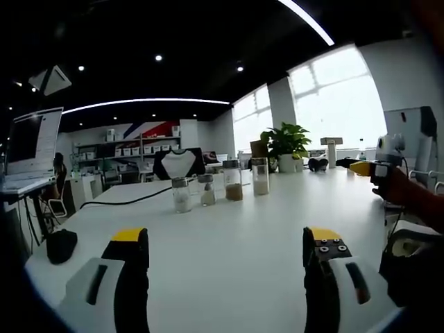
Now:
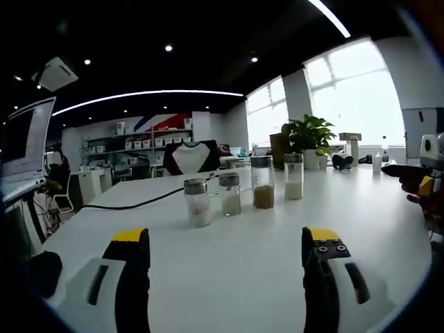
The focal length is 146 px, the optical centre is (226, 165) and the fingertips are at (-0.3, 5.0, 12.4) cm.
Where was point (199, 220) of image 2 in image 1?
[182, 207]
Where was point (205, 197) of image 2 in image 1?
[187, 190]
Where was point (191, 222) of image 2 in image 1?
[177, 209]
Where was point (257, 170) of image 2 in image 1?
[228, 171]
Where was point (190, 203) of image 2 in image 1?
[176, 195]
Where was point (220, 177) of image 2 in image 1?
[199, 176]
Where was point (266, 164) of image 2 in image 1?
[234, 165]
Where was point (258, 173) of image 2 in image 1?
[229, 174]
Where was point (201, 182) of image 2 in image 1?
[184, 178]
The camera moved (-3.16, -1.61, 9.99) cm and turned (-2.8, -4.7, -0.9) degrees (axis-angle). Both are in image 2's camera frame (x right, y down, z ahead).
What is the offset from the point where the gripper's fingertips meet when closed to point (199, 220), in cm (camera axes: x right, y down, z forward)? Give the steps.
In image 1: (182, 207)
Lens distortion: small
Corrected for the turn = (182, 207) rotated by (2.8, 4.7, 0.9) degrees = (195, 198)
Disparity in y = 198 - 220 = -22 px
Pixels from centre = 198 - 165 = 33 px
Depth = (focal length * move down - pixels from centre * move ahead) / disparity = (146 * (-1.61) - 33 * 9.99) / (-22) = (-235.06 - 329.67) / (-22) = -564.73 / (-22) = 25.7 cm
Right of the camera ~ -5.1 cm
Down from the camera ~ 10.2 cm
From the fingertips = (right, down, depth) - fingertips = (-5.1, 10.2, 25.7) - (-0.3, 5.0, 12.4) = (-4.8, 5.2, 13.3) cm
Between the fingers? no
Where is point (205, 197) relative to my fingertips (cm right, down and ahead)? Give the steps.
In image 1: (187, 190)
Lens distortion: small
Corrected for the turn = (187, 190) rotated by (2.8, 4.7, 0.9) degrees = (199, 182)
Disparity in y = 182 - 197 = -15 px
Pixels from centre = 182 - 165 = 17 px
Depth = (focal length * move down - pixels from centre * move ahead) / disparity = (146 * (-1.61) - 17 * 9.99) / (-15) = (-235.06 - 169.83) / (-15) = -404.89 / (-15) = 27.0 cm
Right of the camera = (x - centre x) * depth / focal length = (205 - 226) * 27.0 / 146 = -3.9 cm
Down from the camera = (y - centre y) * depth / focal length = (197 - 165) * 27.0 / 146 = 5.9 cm
From the fingertips = (right, down, depth) - fingertips = (-3.9, 5.9, 27.0) - (-0.3, 5.0, 12.4) = (-3.6, 0.9, 14.6) cm
Between the fingers? no
